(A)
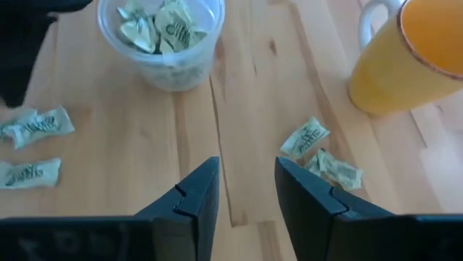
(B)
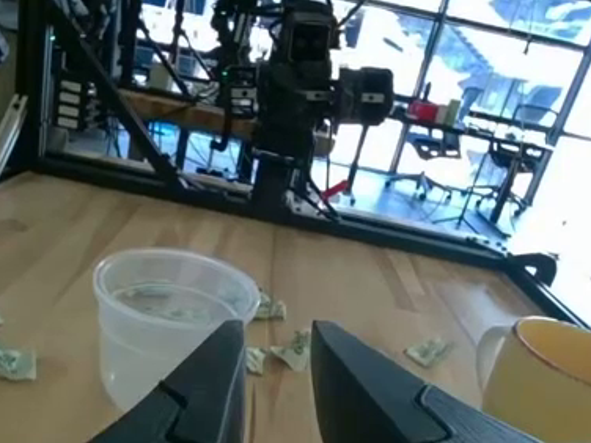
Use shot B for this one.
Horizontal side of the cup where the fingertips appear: left
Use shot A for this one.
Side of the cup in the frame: right.
